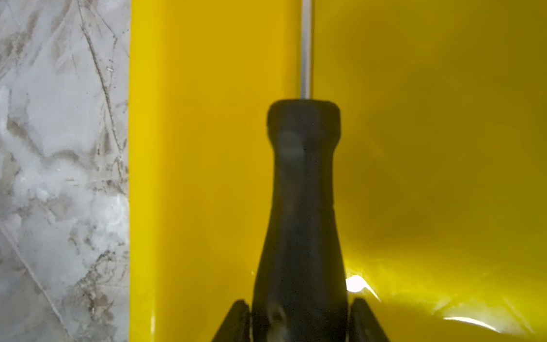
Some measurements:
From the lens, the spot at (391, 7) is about 4.4 inches away.
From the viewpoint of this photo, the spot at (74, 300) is 8.7 inches away.
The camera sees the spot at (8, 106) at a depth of 8.9 inches.
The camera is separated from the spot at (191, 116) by 3.5 inches.
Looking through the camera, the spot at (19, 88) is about 8.6 inches away.
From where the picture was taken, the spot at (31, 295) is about 9.5 inches away.
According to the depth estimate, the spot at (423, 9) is 4.2 inches from the camera.
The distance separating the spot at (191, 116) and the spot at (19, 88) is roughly 7.7 inches.
